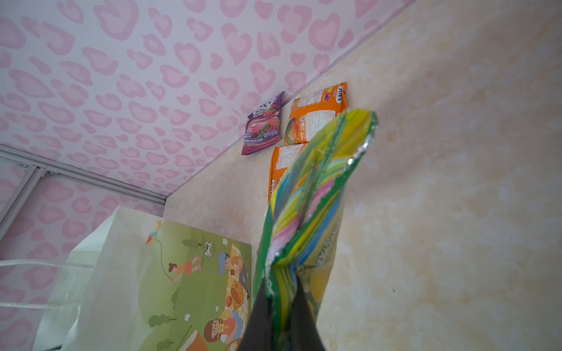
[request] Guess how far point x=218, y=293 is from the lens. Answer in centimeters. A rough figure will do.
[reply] 33 cm
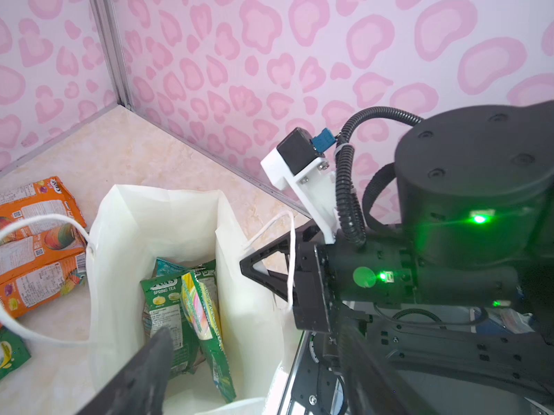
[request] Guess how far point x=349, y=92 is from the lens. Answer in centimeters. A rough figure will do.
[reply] 47 cm
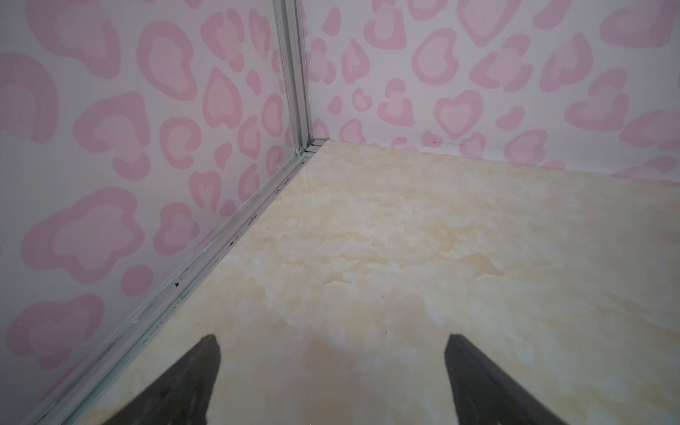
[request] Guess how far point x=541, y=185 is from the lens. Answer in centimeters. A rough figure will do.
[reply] 34 cm
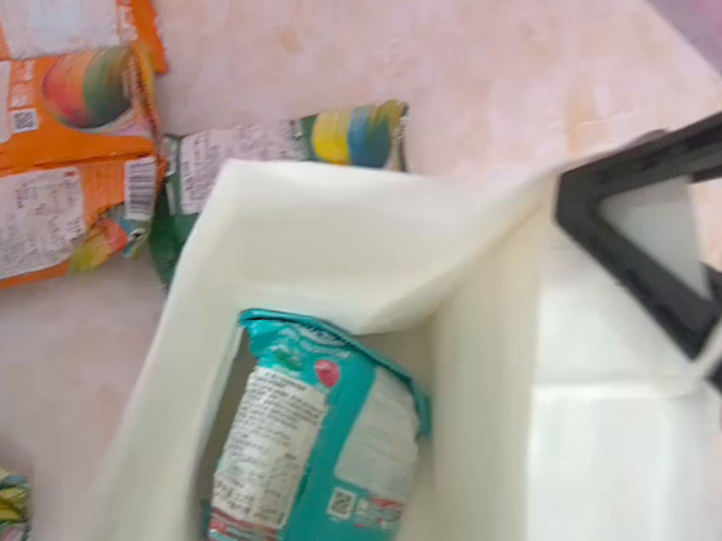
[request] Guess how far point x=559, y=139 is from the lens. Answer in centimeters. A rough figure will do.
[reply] 45 cm
